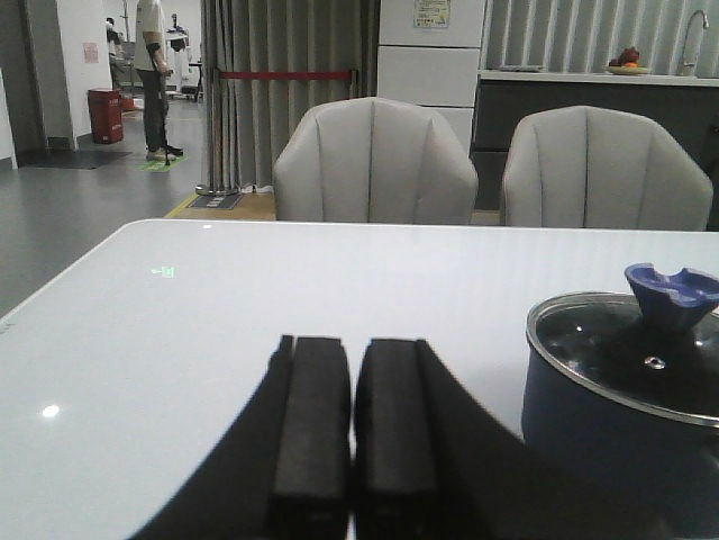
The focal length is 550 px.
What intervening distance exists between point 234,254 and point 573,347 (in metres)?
0.507

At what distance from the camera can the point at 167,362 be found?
1.619ft

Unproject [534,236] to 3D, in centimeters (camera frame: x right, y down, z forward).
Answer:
(27.8, -1.3, 88.4)

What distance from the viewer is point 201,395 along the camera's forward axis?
1.472ft

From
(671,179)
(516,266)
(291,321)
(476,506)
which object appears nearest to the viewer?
(476,506)

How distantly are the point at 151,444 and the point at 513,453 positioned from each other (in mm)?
378

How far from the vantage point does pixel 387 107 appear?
1.382 meters

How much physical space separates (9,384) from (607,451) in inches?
17.70

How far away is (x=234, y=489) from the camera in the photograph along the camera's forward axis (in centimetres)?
6.6

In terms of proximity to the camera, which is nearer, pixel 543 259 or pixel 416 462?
pixel 416 462

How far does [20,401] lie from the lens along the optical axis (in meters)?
0.433

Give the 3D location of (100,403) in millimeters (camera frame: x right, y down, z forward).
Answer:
(-203, 124, 434)

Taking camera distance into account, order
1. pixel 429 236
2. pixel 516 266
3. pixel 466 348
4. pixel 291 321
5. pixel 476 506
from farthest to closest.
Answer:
pixel 429 236
pixel 516 266
pixel 291 321
pixel 466 348
pixel 476 506

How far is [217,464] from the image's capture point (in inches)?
2.78

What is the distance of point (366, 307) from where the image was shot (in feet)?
2.014

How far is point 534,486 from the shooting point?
6.6 centimetres

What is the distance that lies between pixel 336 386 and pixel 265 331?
47.5 centimetres

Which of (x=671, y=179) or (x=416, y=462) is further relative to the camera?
(x=671, y=179)

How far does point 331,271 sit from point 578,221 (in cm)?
85.8

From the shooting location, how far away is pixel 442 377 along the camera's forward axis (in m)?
0.094

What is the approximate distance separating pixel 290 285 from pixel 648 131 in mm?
1051

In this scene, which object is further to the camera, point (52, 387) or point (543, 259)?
point (543, 259)

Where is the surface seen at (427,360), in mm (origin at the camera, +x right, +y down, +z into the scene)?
(12, 21, 99)
